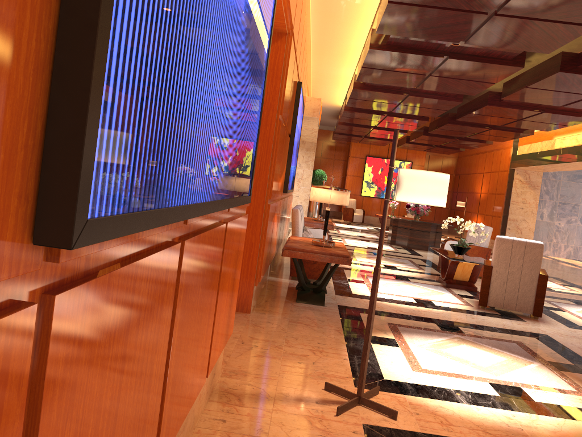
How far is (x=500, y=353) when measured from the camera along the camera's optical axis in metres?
4.53

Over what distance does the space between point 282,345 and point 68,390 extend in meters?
3.19

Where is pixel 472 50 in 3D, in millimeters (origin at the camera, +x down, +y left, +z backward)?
(-2006, -2474, -6863)

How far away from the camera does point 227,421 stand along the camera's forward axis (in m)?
2.60

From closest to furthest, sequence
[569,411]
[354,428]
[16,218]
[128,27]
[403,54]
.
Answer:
[16,218] < [128,27] < [354,428] < [569,411] < [403,54]

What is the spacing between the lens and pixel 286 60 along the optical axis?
4.70 metres

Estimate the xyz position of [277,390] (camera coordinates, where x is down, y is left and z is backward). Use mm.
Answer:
(1171, 85, -3070)

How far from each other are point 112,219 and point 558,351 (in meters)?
5.13

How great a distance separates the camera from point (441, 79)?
827cm

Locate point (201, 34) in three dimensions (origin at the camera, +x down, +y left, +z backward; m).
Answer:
(-0.41, 0.22, -1.25)

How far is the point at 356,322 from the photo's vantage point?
4.91 m

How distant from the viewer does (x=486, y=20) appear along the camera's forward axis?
18.1 ft

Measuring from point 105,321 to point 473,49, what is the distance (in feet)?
22.4

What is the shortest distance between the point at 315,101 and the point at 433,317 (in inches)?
249

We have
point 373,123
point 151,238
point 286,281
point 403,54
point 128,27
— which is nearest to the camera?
point 128,27

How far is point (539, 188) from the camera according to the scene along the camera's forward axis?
54.7ft

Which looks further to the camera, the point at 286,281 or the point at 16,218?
the point at 286,281

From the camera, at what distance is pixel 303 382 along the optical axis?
10.7 ft

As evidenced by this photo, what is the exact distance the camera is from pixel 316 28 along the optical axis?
30.6ft

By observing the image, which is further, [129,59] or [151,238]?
[151,238]

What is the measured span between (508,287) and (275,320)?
10.8 ft

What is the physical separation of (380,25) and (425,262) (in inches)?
234

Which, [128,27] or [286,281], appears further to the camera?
[286,281]
